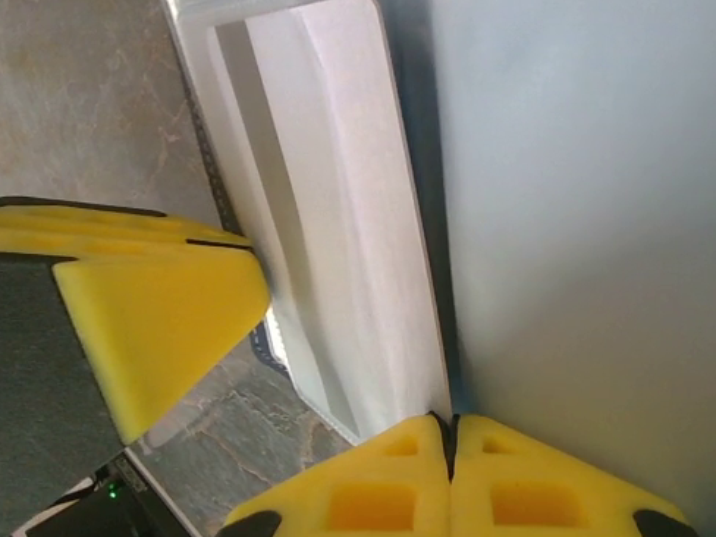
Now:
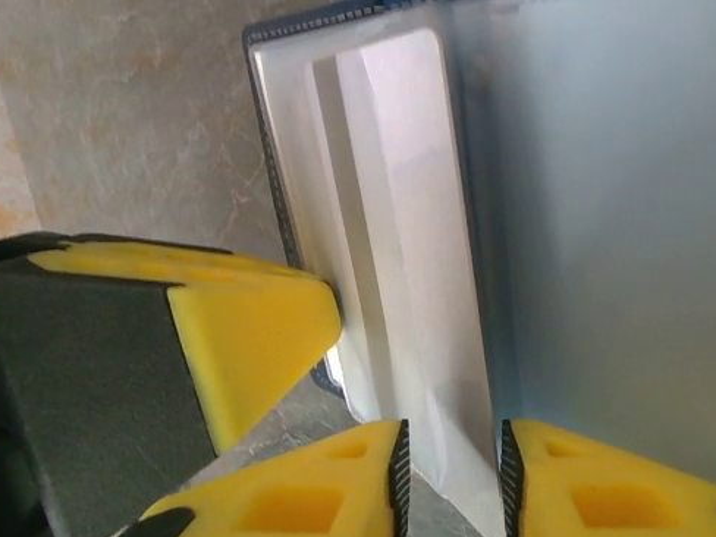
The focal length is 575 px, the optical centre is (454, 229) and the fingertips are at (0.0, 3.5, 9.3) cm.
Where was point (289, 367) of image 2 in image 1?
[207, 345]
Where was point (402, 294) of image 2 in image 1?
[341, 268]
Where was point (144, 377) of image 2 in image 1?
[32, 363]
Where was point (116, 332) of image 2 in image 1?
out of view
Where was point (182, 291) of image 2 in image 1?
[72, 266]
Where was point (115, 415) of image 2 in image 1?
[1, 406]
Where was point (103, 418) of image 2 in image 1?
out of view
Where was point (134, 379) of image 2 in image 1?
[20, 365]
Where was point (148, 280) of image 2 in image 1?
[33, 255]
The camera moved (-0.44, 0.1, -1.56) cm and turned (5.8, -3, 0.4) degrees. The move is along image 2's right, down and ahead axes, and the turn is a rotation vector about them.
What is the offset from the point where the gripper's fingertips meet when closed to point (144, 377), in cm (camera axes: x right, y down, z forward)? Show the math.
Same point in image 1: (32, 363)
Lens distortion: small
Corrected for the turn = (32, 363) rotated by (-5.8, 3, -0.4) degrees = (67, 423)
Disparity in x = 67 - 144 = -77 px
Pixels from centre = 67 - 454 = -387 px
Depth = (focal length × move right - pixels from centre × move ahead) / disparity = (575 × (-0.44) - (-387) × (-1.56)) / (-77) = (-253 - 603.72) / (-77) = -856.72 / (-77) = 11.1 cm
Right of the camera = (x - centre x) × depth / focal length = (144 - 454) × 11.1 / 575 = -6.0 cm
Down from the camera = (y - centre y) × depth / focal length = (377 - 229) × 11.1 / 575 = 2.9 cm
Offset = (right, down, depth) - fingertips = (-6.0, 2.9, 11.1) - (0.0, 3.5, 9.3) = (-6.0, -0.6, 1.8) cm
Would closing now pinch that exact spot? no
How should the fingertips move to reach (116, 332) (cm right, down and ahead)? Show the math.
Same point in image 1: out of view, so can't triangulate
Depth ≈ 10.5 cm
Right of the camera = (x - centre x) × depth / focal length = (116 - 454) × 10.5 / 575 = -6.2 cm
Down from the camera = (y - centre y) × depth / focal length = (332 - 229) × 10.5 / 575 = 1.9 cm
Offset = (right, down, depth) - fingertips = (-6.2, 1.9, 10.5) - (0.0, 3.5, 9.3) = (-6.2, -1.6, 1.2) cm
Would closing now pinch that exact spot? no
